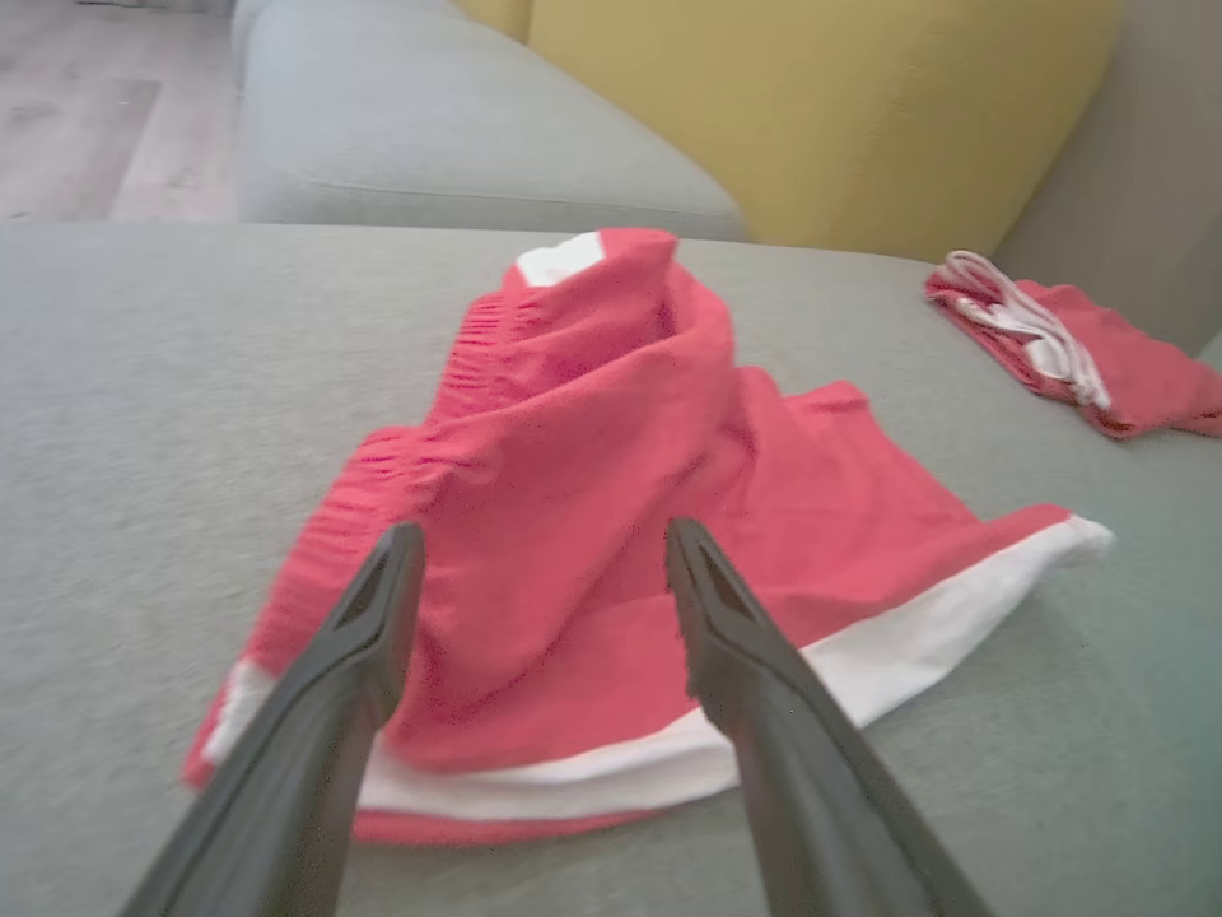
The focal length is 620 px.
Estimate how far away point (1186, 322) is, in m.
0.717
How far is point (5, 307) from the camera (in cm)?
26.4
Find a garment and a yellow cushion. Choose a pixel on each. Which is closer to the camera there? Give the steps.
Garment: at (1086, 361), depth ≈ 37.6 cm
Yellow cushion: at (877, 112), depth ≈ 64.1 cm
Compare the depths: 37.6 < 64.1
Closer to the camera: garment
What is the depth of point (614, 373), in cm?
18.5
